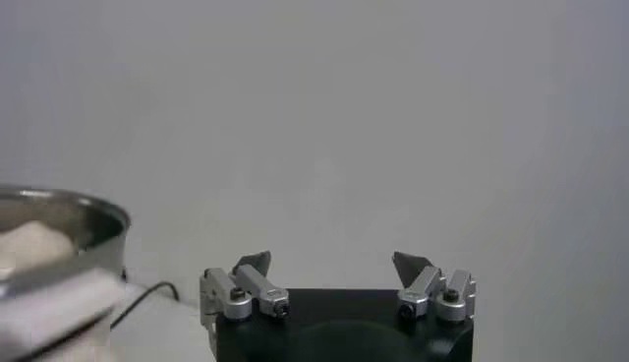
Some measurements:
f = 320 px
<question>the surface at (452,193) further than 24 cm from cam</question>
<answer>yes</answer>
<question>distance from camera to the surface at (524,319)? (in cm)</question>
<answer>about 43.7 cm</answer>
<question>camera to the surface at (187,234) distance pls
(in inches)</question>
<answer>about 23.3 in</answer>
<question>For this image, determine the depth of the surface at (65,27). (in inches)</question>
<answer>about 25.5 in</answer>
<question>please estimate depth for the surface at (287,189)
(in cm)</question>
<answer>about 52.5 cm</answer>
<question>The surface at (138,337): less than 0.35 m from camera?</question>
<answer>no</answer>
